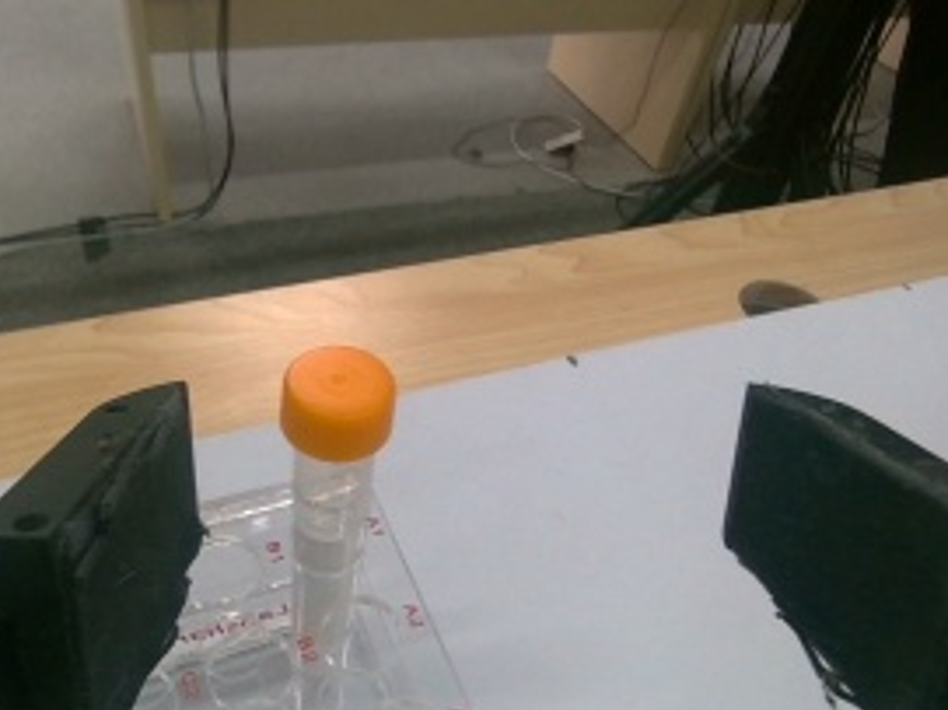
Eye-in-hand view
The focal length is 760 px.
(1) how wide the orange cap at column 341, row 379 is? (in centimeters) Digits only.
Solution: 1.9
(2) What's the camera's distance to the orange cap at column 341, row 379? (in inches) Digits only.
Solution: 5.4
